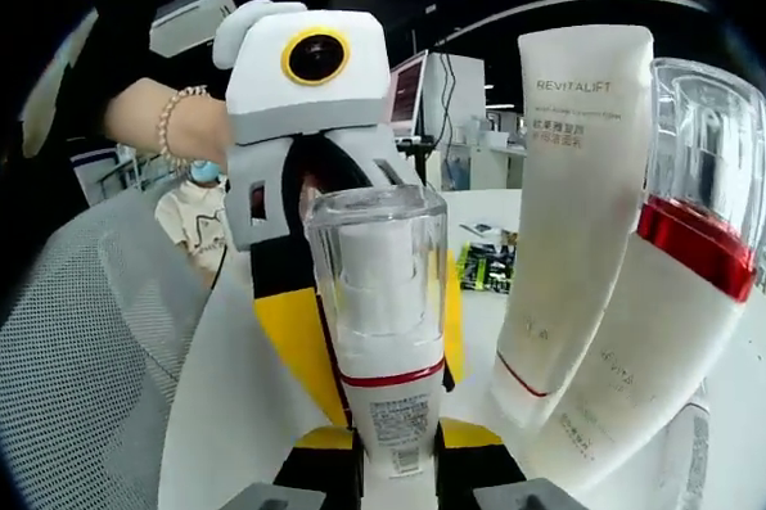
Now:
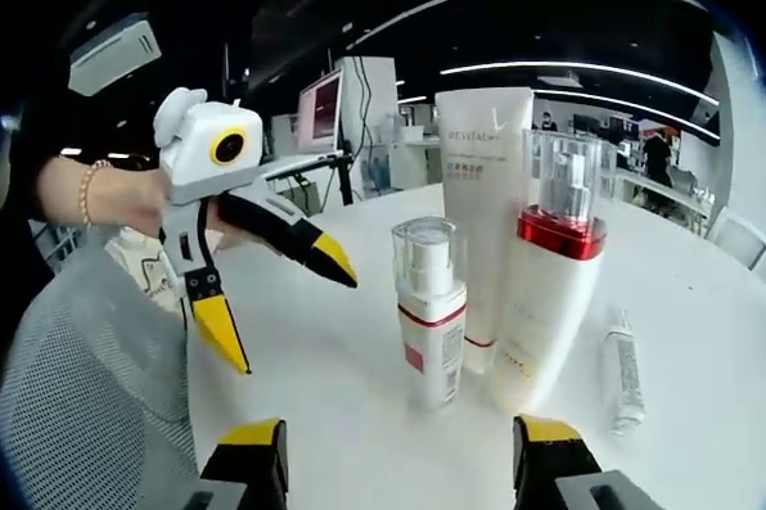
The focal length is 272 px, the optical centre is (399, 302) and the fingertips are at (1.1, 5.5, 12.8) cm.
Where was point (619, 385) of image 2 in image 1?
[681, 483]
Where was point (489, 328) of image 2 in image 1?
[549, 372]
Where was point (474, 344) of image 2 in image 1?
[526, 388]
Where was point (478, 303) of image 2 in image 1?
[541, 333]
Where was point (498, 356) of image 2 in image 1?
[554, 413]
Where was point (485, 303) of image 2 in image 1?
[552, 335]
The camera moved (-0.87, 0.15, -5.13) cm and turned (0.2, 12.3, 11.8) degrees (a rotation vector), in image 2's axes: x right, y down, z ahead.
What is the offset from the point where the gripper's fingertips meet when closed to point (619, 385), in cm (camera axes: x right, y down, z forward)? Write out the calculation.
Match in image 1: (681, 483)
Lens distortion: too large to triangulate
Depth by eye ≈ 13.5 cm
Right of the camera ≈ 15.1 cm
Down from the camera ≈ 5.7 cm
Offset = (right, down, depth) − fingertips = (15.1, 5.7, 13.5) − (1.1, 5.5, 12.8) = (14.0, 0.2, 0.7) cm
Between the fingers? no
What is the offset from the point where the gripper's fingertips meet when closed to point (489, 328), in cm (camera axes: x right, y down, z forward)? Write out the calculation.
Match in image 1: (549, 372)
Lens distortion: too large to triangulate
Depth by eye ≈ 16.6 cm
Right of the camera ≈ 5.7 cm
Down from the camera ≈ 1.6 cm
Offset = (right, down, depth) − fingertips = (5.7, 1.6, 16.6) − (1.1, 5.5, 12.8) = (4.6, -3.9, 3.8) cm
Between the fingers? no
